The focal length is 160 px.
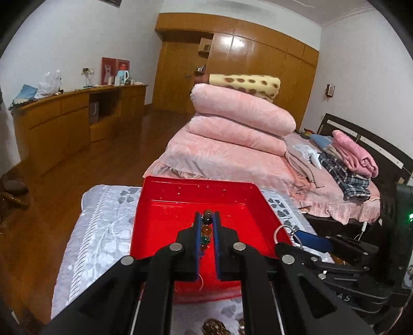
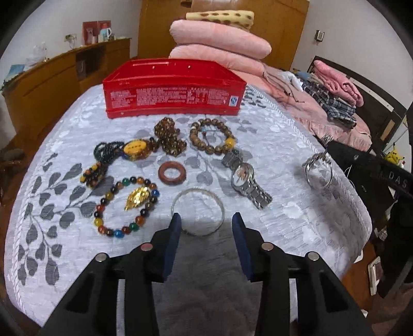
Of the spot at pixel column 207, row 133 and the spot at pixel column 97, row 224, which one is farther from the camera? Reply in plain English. It's the spot at pixel column 207, row 133.
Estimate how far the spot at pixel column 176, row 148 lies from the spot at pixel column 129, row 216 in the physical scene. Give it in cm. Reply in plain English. roughly 10.0 centimetres
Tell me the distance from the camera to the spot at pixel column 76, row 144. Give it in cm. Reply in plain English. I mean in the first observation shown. Its depth is about 118.5 centimetres.
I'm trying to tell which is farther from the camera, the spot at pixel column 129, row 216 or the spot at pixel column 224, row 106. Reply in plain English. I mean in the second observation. The spot at pixel column 224, row 106 is the more distant one.
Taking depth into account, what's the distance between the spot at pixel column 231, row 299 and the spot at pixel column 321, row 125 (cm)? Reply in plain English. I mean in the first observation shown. Somewhere around 301.7 centimetres.
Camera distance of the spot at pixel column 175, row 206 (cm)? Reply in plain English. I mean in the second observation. About 14.4 centimetres from the camera.
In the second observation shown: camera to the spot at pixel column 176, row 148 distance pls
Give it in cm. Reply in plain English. The depth is 19.0 centimetres.
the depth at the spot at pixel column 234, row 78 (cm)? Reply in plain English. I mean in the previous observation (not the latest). That's 80.4 centimetres.
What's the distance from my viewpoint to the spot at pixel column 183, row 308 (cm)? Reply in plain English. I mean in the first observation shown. Its depth is about 16.5 centimetres.
